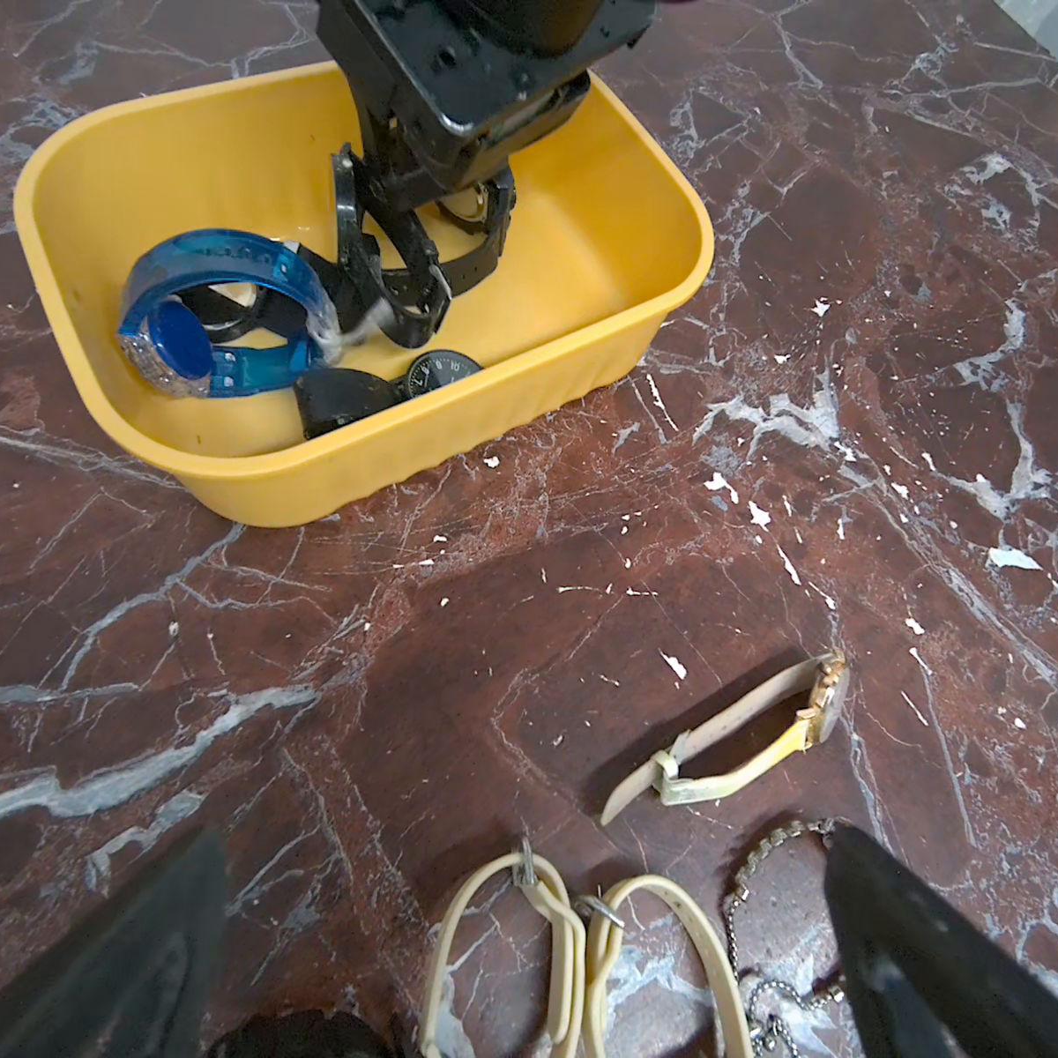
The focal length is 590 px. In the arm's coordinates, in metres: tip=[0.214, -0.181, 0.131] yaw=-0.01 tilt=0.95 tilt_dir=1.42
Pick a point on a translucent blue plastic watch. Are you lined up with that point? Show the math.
Translucent blue plastic watch: at (181, 341)
Where the gripper would land if lowered straight down: (465, 854)
Error right in the image ≈ -0.124 m
Error up in the image ≈ 0.172 m
Image right, in the arm's axes = (cos(yaw), sin(yaw)) = (cos(-0.01), sin(-0.01)) = (1.000, -0.010)
Image up, in the arm's axes = (-sin(yaw), cos(yaw)) = (0.010, 1.000)
Move = error right · image right + error up · image up = -0.124 · (1.000, -0.010) + 0.172 · (0.010, 1.000) = (-0.122, 0.173) m
Target = tip + move = (0.214, -0.181) + (-0.122, 0.173) = (0.092, -0.008) m
Distance to move = √((-0.122)² + 0.173²) = 0.212 m
Lined up (within 0.02 m)? 0.212 ≥ 0.02, so no
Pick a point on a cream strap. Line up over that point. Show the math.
Cream strap: at (741, 733)
Where the gripper would land if lowered straight down: (465, 854)
Error right in the image ≈ 0.108 m
Error up in the image ≈ 0.039 m
Image right, in the arm's axes = (cos(yaw), sin(yaw)) = (cos(-0.01), sin(-0.01)) = (1.000, -0.010)
Image up, in the arm's axes = (-sin(yaw), cos(yaw)) = (0.010, 1.000)
Move = error right · image right + error up · image up = 0.108 · (1.000, -0.010) + 0.039 · (0.010, 1.000) = (0.108, 0.038) m
Target = tip + move = (0.214, -0.181) + (0.108, 0.038) = (0.322, -0.143) m
Distance to move = √(0.108² + 0.038²) = 0.114 m
Lined up to begin with (within 0.02 m)? 0.114 ≥ 0.02, so no
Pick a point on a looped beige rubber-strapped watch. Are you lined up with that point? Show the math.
Looped beige rubber-strapped watch: at (574, 944)
Where the gripper would land if lowered straight down: (465, 854)
Error right in the image ≈ 0.033 m
Error up in the image ≈ -0.024 m
Image right, in the arm's axes = (cos(yaw), sin(yaw)) = (cos(-0.01), sin(-0.01)) = (1.000, -0.010)
Image up, in the arm's axes = (-sin(yaw), cos(yaw)) = (0.010, 1.000)
Move = error right · image right + error up · image up = 0.033 · (1.000, -0.010) + (-0.024) · (0.010, 1.000) = (0.033, -0.024) m
Target = tip + move = (0.214, -0.181) + (0.033, -0.024) = (0.247, -0.205) m
Distance to move = √(0.033² + (-0.024)²) = 0.041 m
Lined up (within 0.02 m)? 0.041 ≥ 0.02, so no
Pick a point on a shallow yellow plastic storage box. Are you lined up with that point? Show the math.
Shallow yellow plastic storage box: at (420, 458)
Where the gripper would land if lowered straight down: (465, 854)
Error right in the image ≈ -0.026 m
Error up in the image ≈ 0.132 m
Image right, in the arm's axes = (cos(yaw), sin(yaw)) = (cos(-0.01), sin(-0.01)) = (1.000, -0.010)
Image up, in the arm's axes = (-sin(yaw), cos(yaw)) = (0.010, 1.000)
Move = error right · image right + error up · image up = -0.026 · (1.000, -0.010) + 0.132 · (0.010, 1.000) = (-0.025, 0.132) m
Target = tip + move = (0.214, -0.181) + (-0.025, 0.132) = (0.189, -0.049) m
Distance to move = √((-0.025)² + 0.132²) = 0.134 m
Lined up (within 0.02 m)? 0.134 ≥ 0.02, so no
